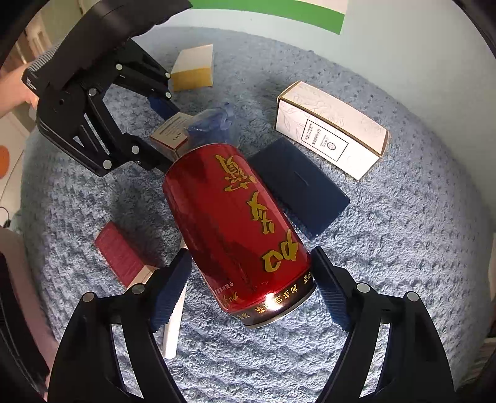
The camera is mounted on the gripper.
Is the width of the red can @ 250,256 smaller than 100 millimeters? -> Yes.
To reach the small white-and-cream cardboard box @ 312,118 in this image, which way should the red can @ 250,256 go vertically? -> up
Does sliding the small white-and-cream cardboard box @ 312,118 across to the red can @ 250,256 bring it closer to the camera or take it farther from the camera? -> closer
